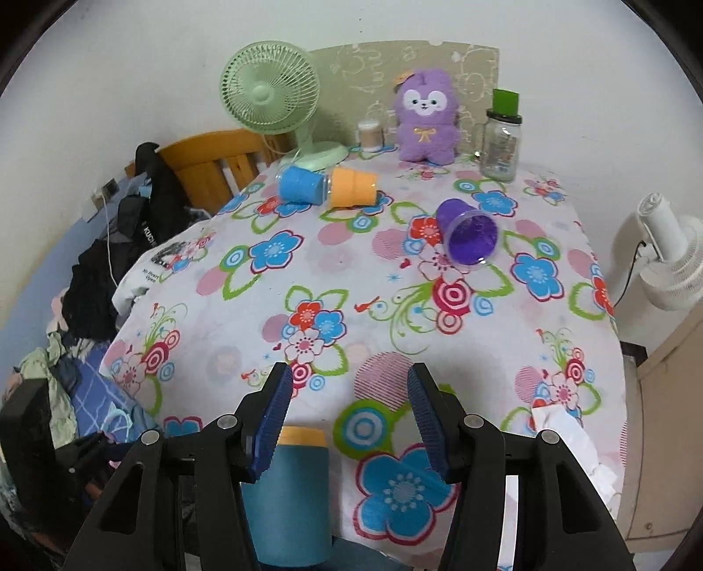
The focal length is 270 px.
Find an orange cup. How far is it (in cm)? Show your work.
Pixel: (354, 188)
Edge pixels: (327, 188), (377, 188)
Size in pixels = 377 - 327 = 50 px
Real size ≈ 7.5 cm
Depth = focal length × real size / size in pixels = 270 × 7.5 / 50 = 40.5 cm
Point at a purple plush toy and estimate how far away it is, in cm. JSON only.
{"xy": [424, 119], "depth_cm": 44.3}
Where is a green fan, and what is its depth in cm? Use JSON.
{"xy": [273, 97], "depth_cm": 39.1}
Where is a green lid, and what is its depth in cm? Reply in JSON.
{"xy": [505, 102], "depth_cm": 32.3}
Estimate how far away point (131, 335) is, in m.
0.328
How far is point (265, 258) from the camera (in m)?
0.380
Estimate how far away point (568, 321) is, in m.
0.238
